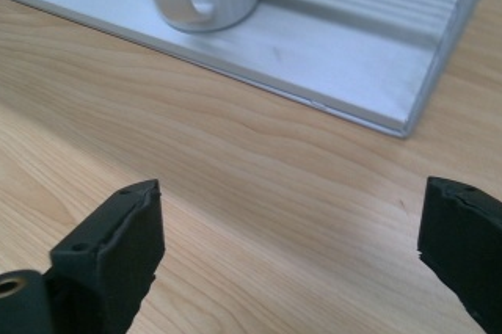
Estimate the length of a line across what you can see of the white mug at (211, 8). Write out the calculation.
Actual size ≈ 7.1 cm
Endpoints: (159, 8), (253, 8)
Size in pixels = 253 - 159 = 94 px
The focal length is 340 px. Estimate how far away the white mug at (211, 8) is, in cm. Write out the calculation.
Depth = focal length * actual size / size in pixels = 340 * 7.1 / 94 = 25.7 cm
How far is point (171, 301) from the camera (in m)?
0.17
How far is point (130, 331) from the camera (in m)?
0.16
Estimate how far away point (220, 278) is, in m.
0.17
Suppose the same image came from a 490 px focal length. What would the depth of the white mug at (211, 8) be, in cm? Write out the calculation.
Depth = focal length * actual size / size in pixels = 490 * 7.1 / 94 = 37.0 cm
